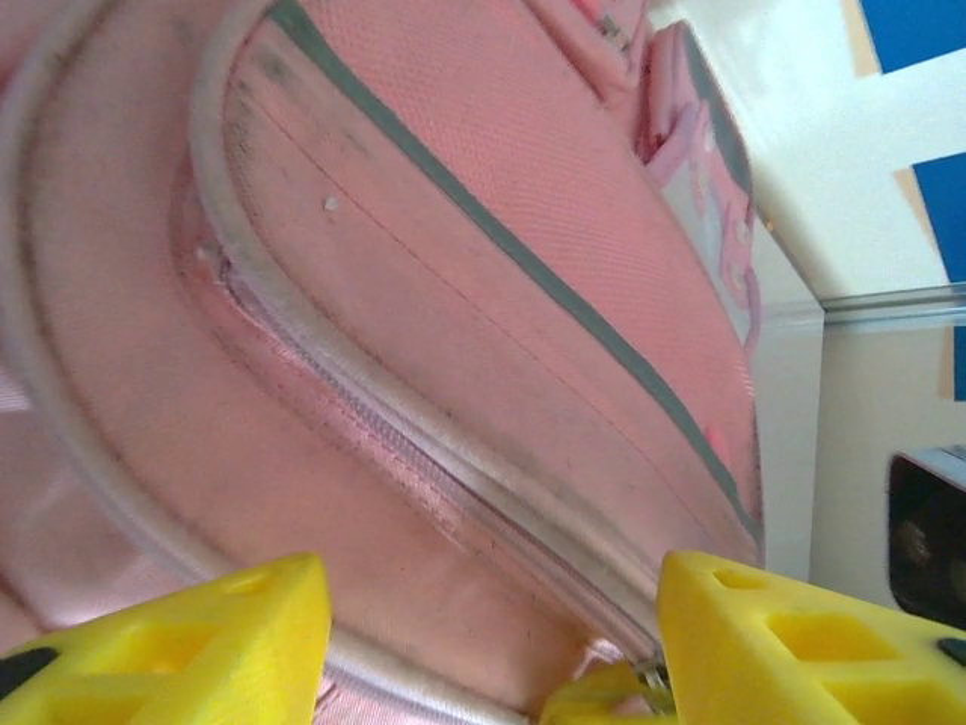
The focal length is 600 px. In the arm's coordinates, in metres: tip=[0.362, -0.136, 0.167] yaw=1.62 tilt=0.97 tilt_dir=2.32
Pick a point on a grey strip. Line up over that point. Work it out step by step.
Grey strip: pixel (507, 242)
Going straight down, the gripper lands at: (327, 544)
Offset right in the image ≈ 0.043 m
Offset up in the image ≈ 0.072 m
Image right, in the arm's axes = (cos(yaw), sin(yaw)) = (cos(1.62), sin(1.62)) = (-0.049, 0.999)
Image up, in the arm's axes = (-sin(yaw), cos(yaw)) = (-0.999, -0.049)
Move = offset right * image right + offset up * image up = 0.043 * (-0.049, 0.999) + 0.072 * (-0.999, -0.049) = (-0.074, 0.039) m
New position = tip + move = (0.362, -0.136) + (-0.074, 0.039) = (0.288, -0.097) m
Length of the move = sqrt((-0.074)^2 + 0.039^2) = 0.084 m
Already lined up (within 0.02 m)? 0.084 >= 0.02, so no
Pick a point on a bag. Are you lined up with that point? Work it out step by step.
Bag: pixel (390, 323)
Going straight down, the gripper lands at: (327, 544)
Offset right in the image ≈ 0.005 m
Offset up in the image ≈ 0.046 m
Image right, in the arm's axes = (cos(yaw), sin(yaw)) = (cos(1.62), sin(1.62)) = (-0.049, 0.999)
Image up, in the arm's axes = (-sin(yaw), cos(yaw)) = (-0.999, -0.049)
Move = offset right * image right + offset up * image up = 0.005 * (-0.049, 0.999) + 0.046 * (-0.999, -0.049) = (-0.046, 0.003) m
New position = tip + move = (0.362, -0.136) + (-0.046, 0.003) = (0.316, -0.133) m
Length of the move = sqrt((-0.046)^2 + 0.003^2) = 0.046 m
Lined up (within 0.02 m)? 0.046 >= 0.02, so no
